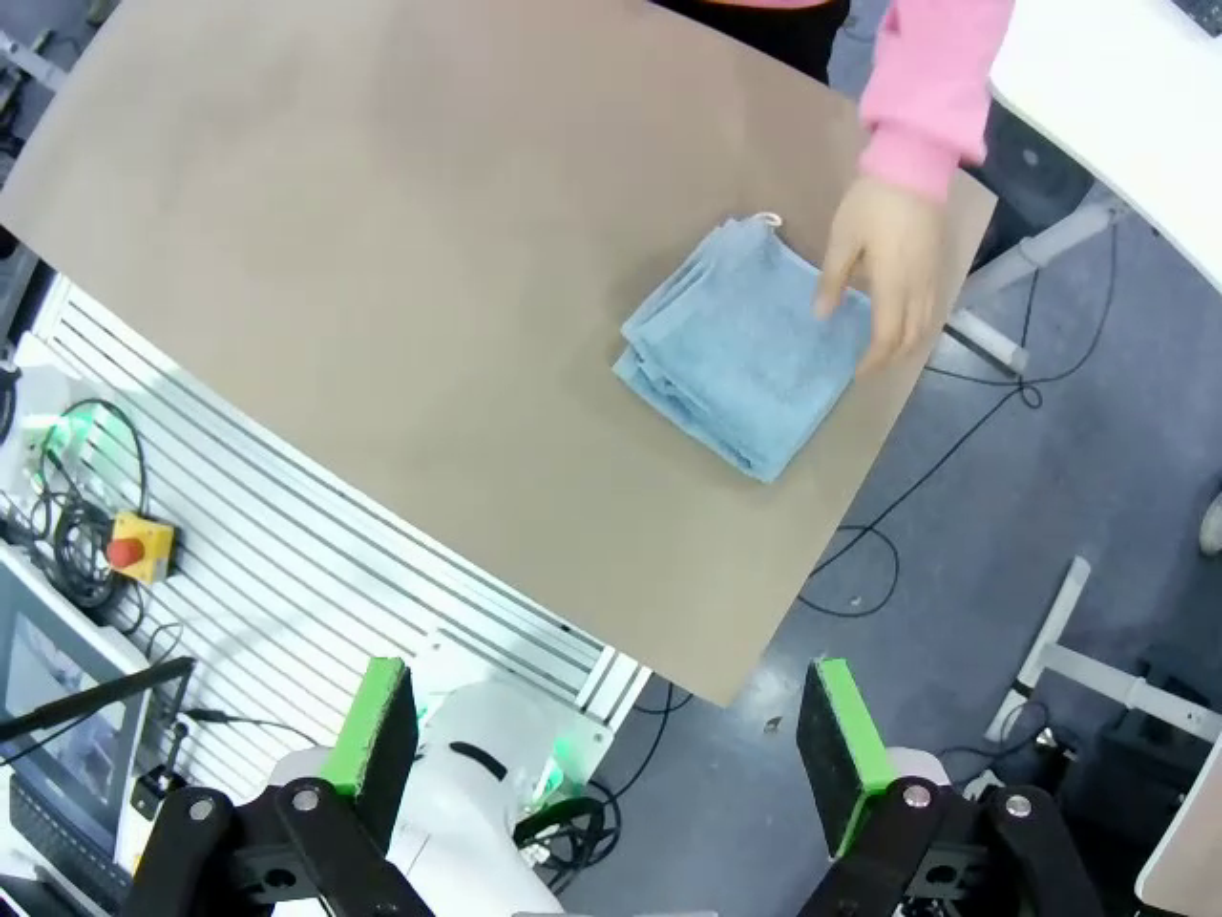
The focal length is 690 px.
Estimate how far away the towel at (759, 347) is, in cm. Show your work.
Actual span ≈ 17.9 cm
Opposite edges: (672, 277), (832, 407)
Span in pixels = √((832 - 672)² + (407 - 277)²) = 206 px
Distance from the camera = focal length × actual span / span in pixels = 690 × 17.9 / 206 = 60.0 cm
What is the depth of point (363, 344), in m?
0.633
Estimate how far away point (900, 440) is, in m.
1.511
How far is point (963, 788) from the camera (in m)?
1.479
